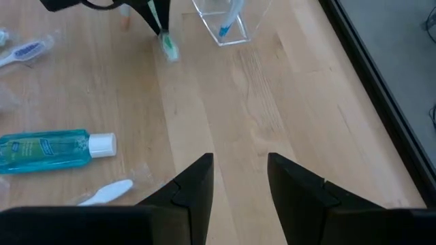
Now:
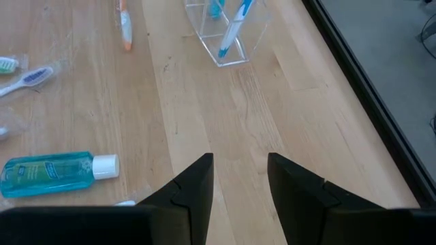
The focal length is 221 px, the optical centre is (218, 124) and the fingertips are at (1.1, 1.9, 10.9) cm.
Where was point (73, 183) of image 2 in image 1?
[70, 161]
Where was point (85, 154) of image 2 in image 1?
[81, 132]
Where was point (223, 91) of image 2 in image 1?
[224, 71]
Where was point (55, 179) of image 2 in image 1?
[51, 156]
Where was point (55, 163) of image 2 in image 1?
[50, 140]
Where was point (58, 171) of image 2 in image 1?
[53, 148]
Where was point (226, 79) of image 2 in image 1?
[227, 59]
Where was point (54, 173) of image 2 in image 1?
[50, 150]
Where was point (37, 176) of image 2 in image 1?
[32, 153]
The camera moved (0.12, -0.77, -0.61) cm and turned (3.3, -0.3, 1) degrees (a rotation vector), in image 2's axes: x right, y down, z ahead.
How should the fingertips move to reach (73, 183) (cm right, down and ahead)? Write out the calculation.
Match in image 1: (70, 161)
Lens distortion: small
With the camera's turn undone = (70, 161) rotated by (-3.3, 0.3, -1) degrees = (71, 177)
Shift in y = 177 - 183 = -6 px, too small to triangulate
Depth ~ 20.2 cm
Right of the camera ~ -13.4 cm
Down from the camera ~ 5.5 cm
Offset = (right, down, depth) - fingertips = (-13.4, 5.5, 20.2) - (1.1, 1.9, 10.9) = (-14.5, 3.6, 9.3) cm
Between the fingers? no
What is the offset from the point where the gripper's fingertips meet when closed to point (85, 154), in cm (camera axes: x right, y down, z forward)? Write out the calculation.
Match in image 1: (81, 132)
Lens distortion: small
With the camera's turn undone = (81, 132) rotated by (-3.3, 0.3, -1) degrees = (82, 147)
Shift in y = 147 - 154 = -7 px, too small to triangulate
Depth ~ 21.3 cm
Right of the camera ~ -13.0 cm
Down from the camera ~ 3.0 cm
Offset = (right, down, depth) - fingertips = (-13.0, 3.0, 21.3) - (1.1, 1.9, 10.9) = (-14.1, 1.1, 10.4) cm
Between the fingers? no
